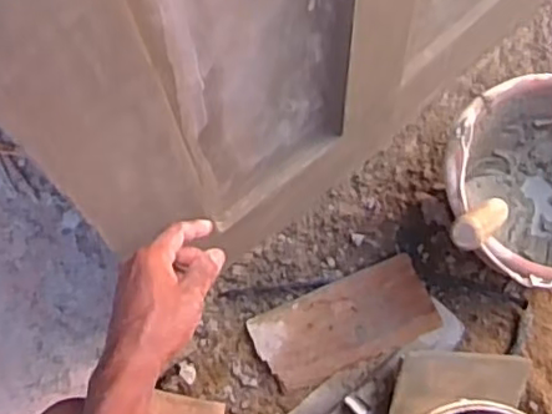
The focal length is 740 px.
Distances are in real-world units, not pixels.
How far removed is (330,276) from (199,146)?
1.102ft

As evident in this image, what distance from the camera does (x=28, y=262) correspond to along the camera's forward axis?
87.8cm

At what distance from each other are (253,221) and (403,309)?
0.671 feet

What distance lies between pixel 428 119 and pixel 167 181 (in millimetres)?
476

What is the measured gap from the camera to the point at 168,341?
54.2 cm

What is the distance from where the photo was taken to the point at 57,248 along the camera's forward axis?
2.875 ft

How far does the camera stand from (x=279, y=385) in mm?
840

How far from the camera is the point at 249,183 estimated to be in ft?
2.487

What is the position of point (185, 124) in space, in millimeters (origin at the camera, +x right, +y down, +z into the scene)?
(-70, -64, 566)

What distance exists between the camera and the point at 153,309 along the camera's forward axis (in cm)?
54.4

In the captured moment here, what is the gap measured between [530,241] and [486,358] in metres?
0.155

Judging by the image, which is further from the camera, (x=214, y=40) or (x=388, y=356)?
(x=388, y=356)

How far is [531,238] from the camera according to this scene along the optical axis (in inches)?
34.33

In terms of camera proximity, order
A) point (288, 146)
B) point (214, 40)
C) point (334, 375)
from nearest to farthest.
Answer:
1. point (214, 40)
2. point (288, 146)
3. point (334, 375)

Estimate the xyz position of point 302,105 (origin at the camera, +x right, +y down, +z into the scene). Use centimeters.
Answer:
(2.5, -9.7, 69.9)

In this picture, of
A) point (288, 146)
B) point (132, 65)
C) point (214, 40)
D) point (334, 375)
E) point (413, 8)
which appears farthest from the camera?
point (334, 375)

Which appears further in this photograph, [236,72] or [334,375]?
[334,375]

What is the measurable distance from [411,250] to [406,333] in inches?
4.25

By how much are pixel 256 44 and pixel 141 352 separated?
238mm

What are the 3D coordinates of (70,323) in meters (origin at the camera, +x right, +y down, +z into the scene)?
(-0.235, 0.133, 0.852)

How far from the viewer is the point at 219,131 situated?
2.022 ft

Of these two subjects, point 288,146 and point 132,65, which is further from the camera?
point 288,146

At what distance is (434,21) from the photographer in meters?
0.772
